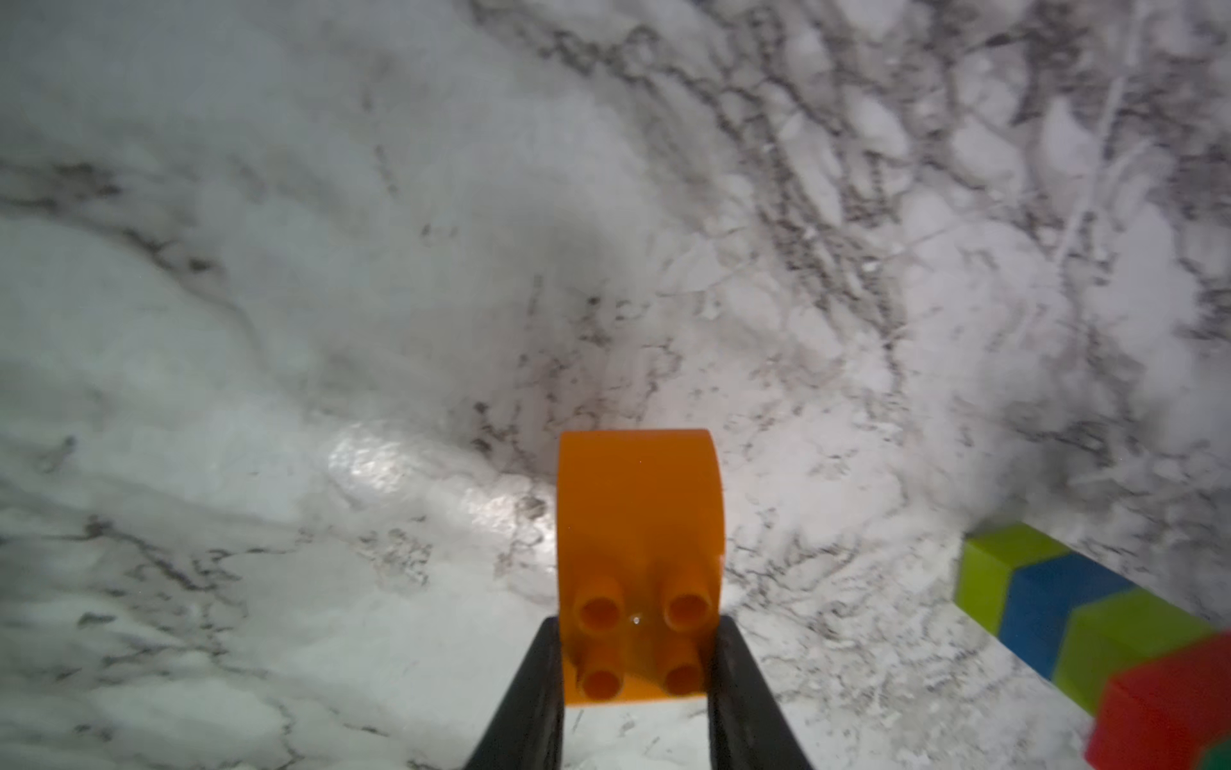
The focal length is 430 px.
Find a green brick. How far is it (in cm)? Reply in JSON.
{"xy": [1015, 547], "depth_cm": 16.9}
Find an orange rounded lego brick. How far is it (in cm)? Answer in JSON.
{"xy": [600, 667], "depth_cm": 7.7}
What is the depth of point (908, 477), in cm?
15.6
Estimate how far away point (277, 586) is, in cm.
11.3
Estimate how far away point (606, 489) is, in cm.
7.9
